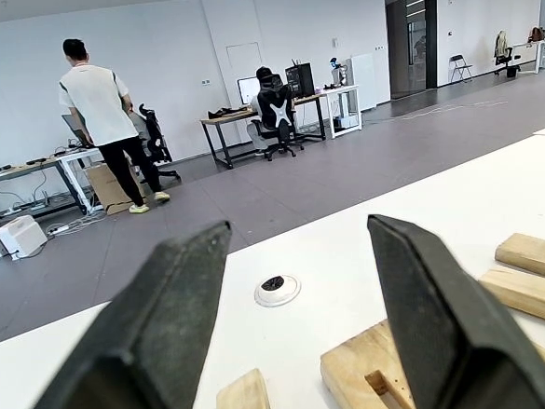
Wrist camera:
Question: Please report the distance between the lens and point (183,373). I need it in cm.
Answer: 6.3 cm

Question: In terms of distance to the camera, which is greater: point (385,224) or point (532,199)?
Answer: point (532,199)

Question: Estimate the distance from the camera to point (339,307). I need it in cm.
Answer: 29.5 cm

Question: camera to point (309,398) distance pls
I need it in cm.
Answer: 21.1 cm

Question: I'd like to know how much farther point (360,312) is than point (247,402) from where the camera is. I need it in cm.
Answer: 7.6 cm

Question: Measure how far point (385,224) and point (532,199) are from each other. I need it in cm.
Answer: 45.7 cm

Question: need distance point (309,398) to point (339,307)
I need it in cm.
Answer: 10.1 cm

